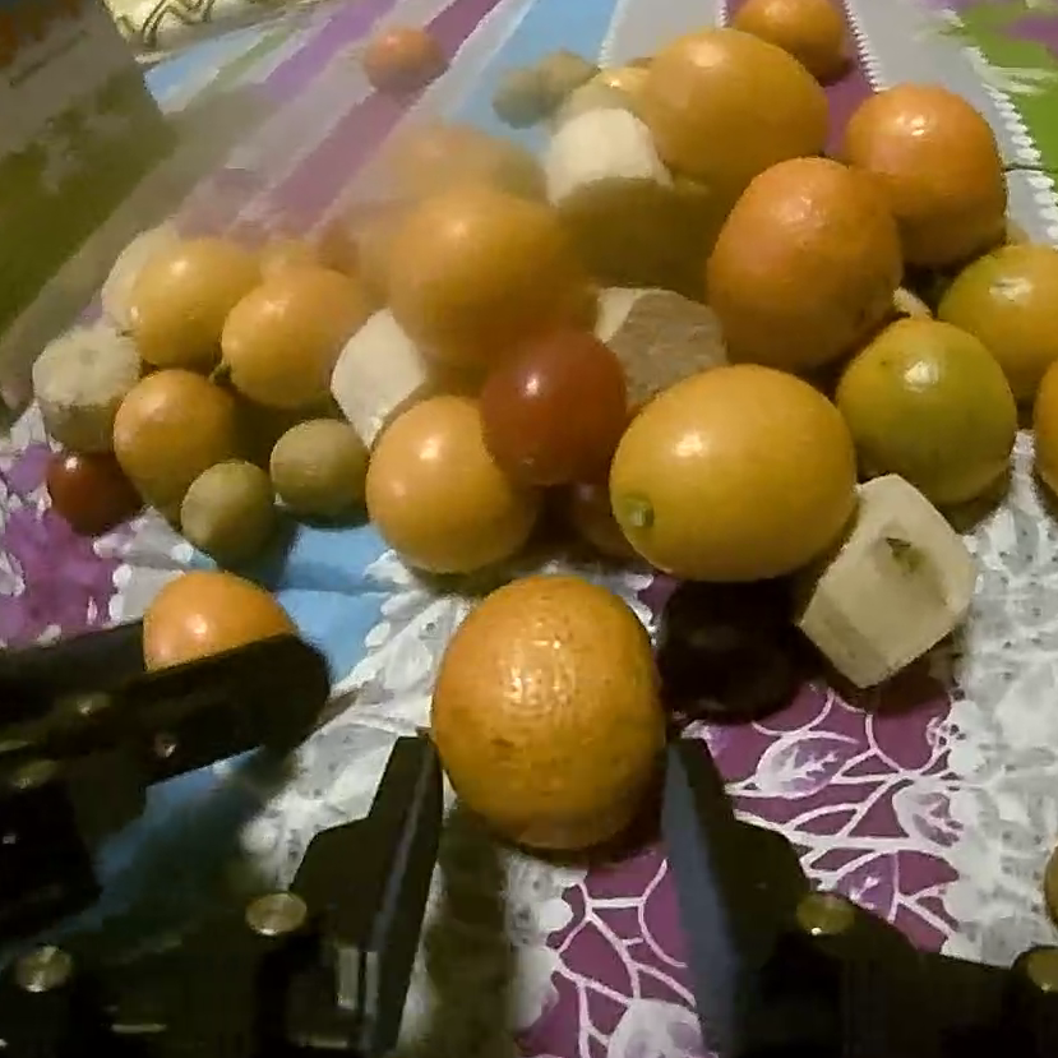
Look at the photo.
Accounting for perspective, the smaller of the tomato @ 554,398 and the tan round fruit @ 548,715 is the tomato.
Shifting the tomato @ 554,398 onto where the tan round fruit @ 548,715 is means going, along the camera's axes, 1 mm left, 49 mm down and 18 mm back.
